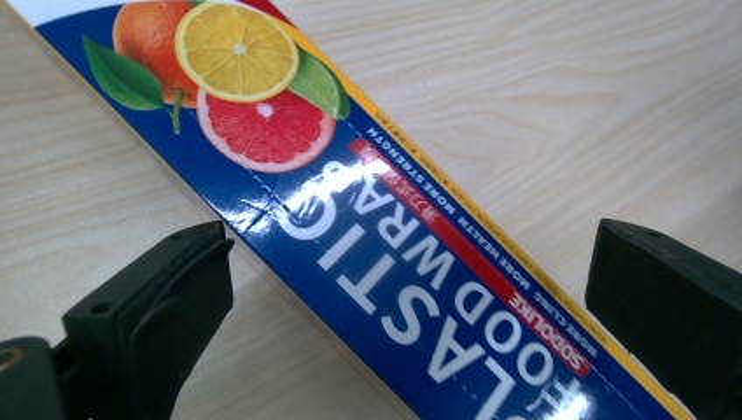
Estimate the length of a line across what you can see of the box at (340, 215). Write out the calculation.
True size ≈ 5.0 cm
Opposite edges: (280, 277), (414, 141)
Size in pixels = √((414 - 280)² + (277 - 141)²) = 191 px
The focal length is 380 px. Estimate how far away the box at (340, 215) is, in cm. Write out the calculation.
Distance = focal length × true size / size in pixels = 380 × 5.0 / 191 = 9.9 cm
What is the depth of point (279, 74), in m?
0.10
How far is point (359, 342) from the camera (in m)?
0.09
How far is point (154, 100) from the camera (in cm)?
9.1
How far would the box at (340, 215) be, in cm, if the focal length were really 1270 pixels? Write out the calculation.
Distance = focal length × true size / size in pixels = 1270 × 5.0 / 191 = 33.2 cm
